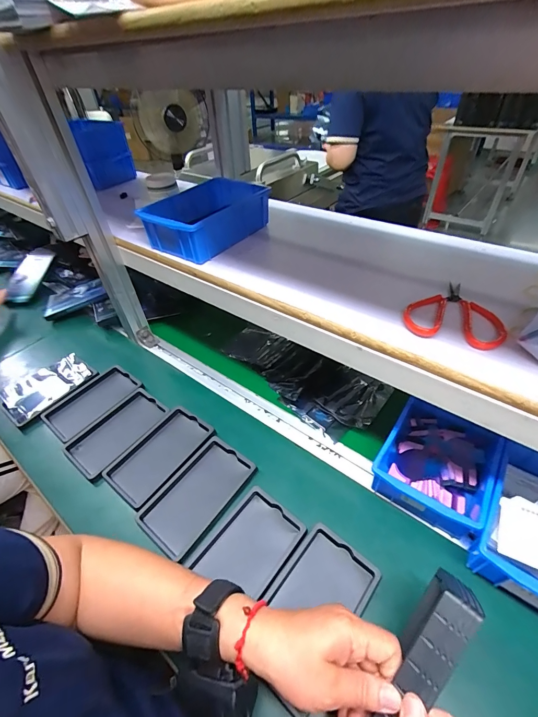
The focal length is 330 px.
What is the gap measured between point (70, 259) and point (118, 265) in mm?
438

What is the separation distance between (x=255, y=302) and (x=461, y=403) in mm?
273

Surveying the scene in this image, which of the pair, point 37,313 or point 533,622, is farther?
point 37,313

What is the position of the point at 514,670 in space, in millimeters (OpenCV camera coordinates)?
(253, 322, 340)

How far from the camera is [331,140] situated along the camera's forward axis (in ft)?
3.402

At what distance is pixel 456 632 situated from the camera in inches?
9.62

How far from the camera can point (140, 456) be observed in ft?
1.751

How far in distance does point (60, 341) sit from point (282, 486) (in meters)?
0.613

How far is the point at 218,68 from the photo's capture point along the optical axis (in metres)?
0.315

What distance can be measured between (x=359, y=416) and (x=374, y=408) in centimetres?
3.3

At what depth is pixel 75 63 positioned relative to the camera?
407 mm

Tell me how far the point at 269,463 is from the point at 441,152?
101.28 inches

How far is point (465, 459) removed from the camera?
18.54 inches

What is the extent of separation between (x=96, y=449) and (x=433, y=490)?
1.718ft

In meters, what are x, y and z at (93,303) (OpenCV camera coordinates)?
(-0.430, -0.133, 0.804)

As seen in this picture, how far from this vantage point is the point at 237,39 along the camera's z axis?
0.886 feet

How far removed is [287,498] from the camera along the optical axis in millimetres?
478

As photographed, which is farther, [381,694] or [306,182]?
[306,182]

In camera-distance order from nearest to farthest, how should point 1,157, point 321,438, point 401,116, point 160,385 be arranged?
point 321,438
point 160,385
point 1,157
point 401,116

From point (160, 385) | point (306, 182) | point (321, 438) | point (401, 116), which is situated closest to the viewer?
point (321, 438)

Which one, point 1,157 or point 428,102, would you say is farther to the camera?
point 428,102

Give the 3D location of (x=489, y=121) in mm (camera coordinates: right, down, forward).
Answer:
(1365, -1468, 2040)

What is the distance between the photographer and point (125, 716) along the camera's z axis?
0.243 m
